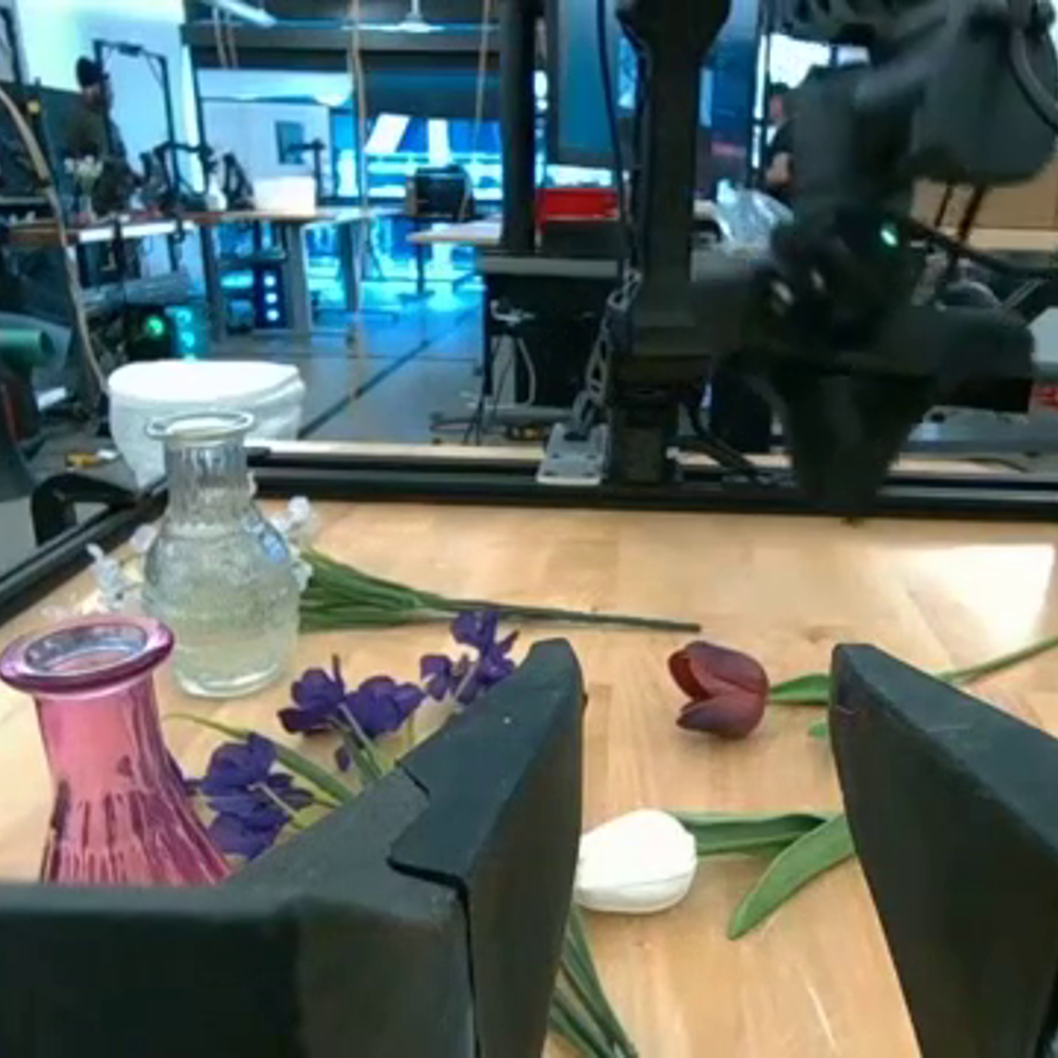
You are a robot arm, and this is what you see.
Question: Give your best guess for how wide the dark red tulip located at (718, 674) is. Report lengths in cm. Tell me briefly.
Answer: Just about 4.4 centimeters.

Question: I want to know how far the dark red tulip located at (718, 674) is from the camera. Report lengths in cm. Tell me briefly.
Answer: 44.0 centimeters from the camera.

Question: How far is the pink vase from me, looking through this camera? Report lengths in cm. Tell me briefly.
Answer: It's about 20.6 centimeters away.

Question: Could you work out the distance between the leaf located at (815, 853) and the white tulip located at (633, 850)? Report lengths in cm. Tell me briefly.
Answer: I'd say 7.5 centimeters.

